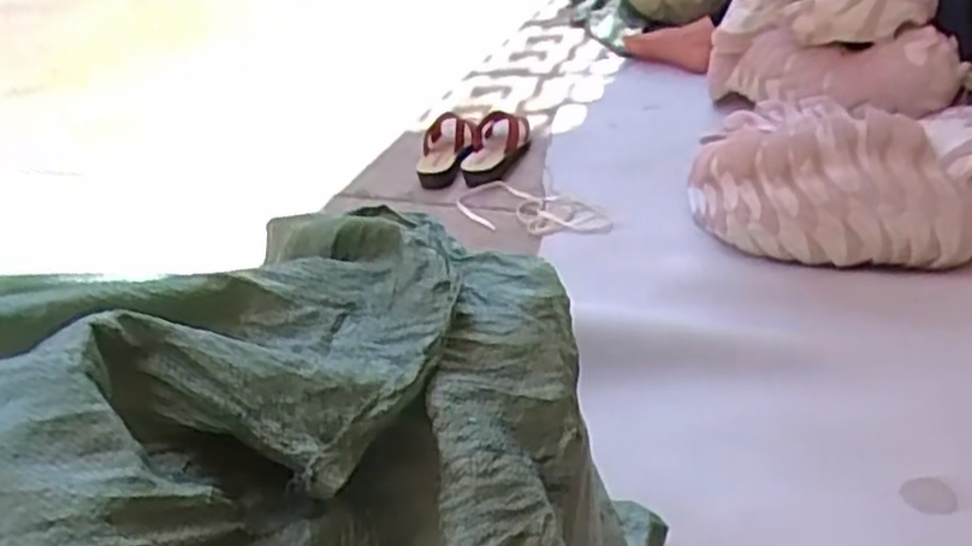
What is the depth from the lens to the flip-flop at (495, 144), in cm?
151.9
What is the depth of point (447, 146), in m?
1.505
